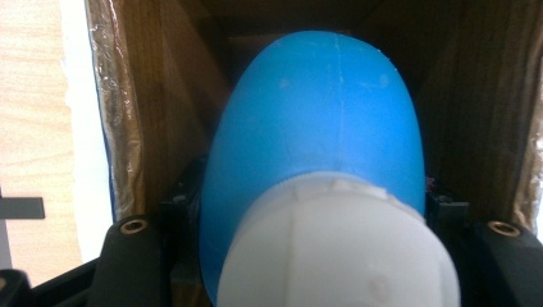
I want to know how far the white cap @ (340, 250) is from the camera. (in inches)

~2.0 in

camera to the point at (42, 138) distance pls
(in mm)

~245 mm

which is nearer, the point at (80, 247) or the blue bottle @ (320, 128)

the blue bottle @ (320, 128)

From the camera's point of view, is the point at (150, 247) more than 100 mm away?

no

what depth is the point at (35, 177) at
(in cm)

~25.1 cm

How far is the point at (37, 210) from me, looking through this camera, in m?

~0.256 m

